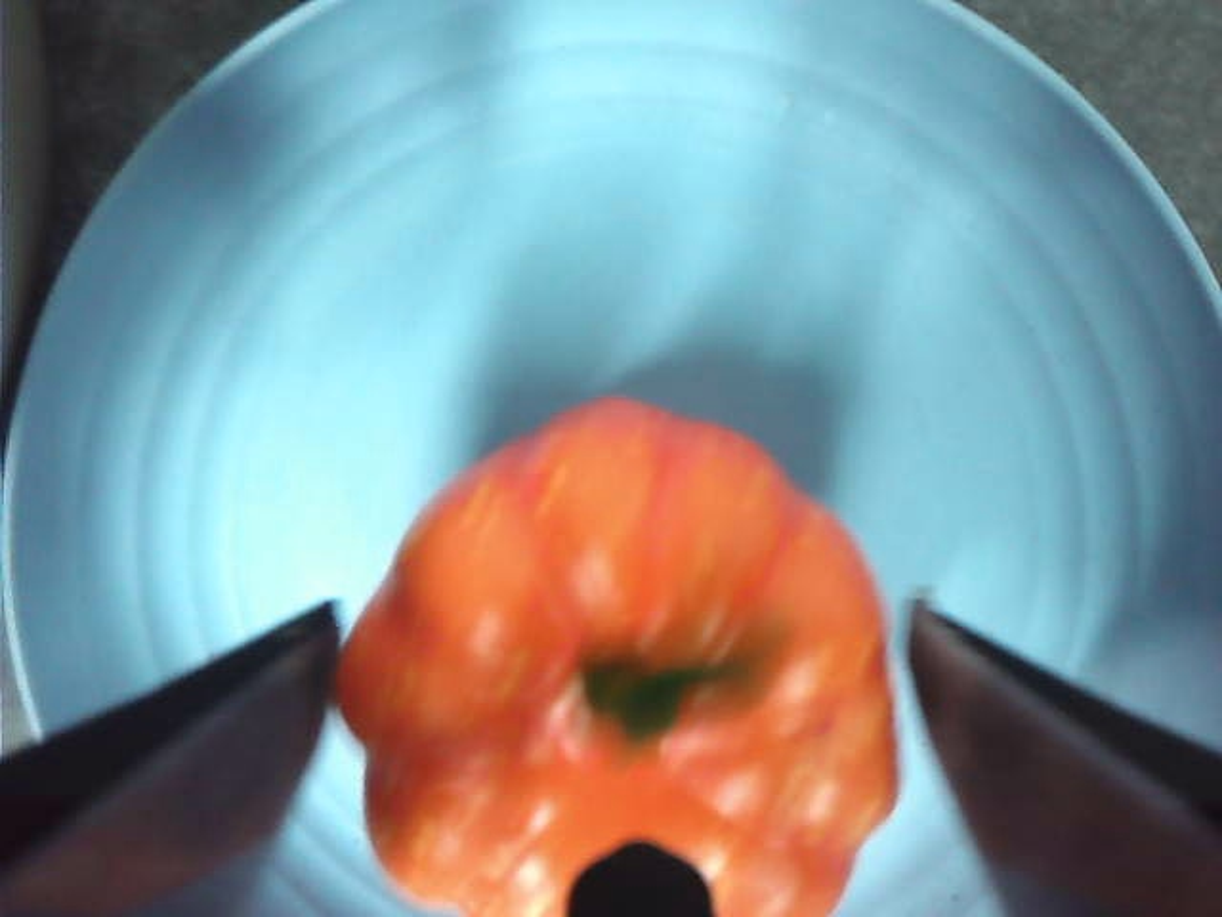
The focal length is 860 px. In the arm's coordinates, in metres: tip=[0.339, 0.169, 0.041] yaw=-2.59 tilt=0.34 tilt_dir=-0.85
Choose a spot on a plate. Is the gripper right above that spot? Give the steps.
Plate: pixel (833, 228)
Where the gripper would land: (625, 622)
Gap right in the image ≈ 0.034 m
Gap up in the image ≈ 0.066 m
Image right, in the arm's axes = (cos(yaw), sin(yaw)) = (cos(-2.59), sin(-2.59)) = (-0.852, -0.524)
Image up, in the arm's axes = (-sin(yaw), cos(yaw)) = (0.524, -0.852)
Move = gap right · image right + gap up · image up = 0.034 · (-0.852, -0.524) + 0.066 · (0.524, -0.852) = (0.006, -0.074) m
Goal = tip + move = (0.339, 0.169) + (0.006, -0.074) = (0.345, 0.095) m
Length of the move = √(0.006² + (-0.074)²) = 0.074 m
Lined up (within 0.02 m)? 0.074 ≥ 0.02, so no
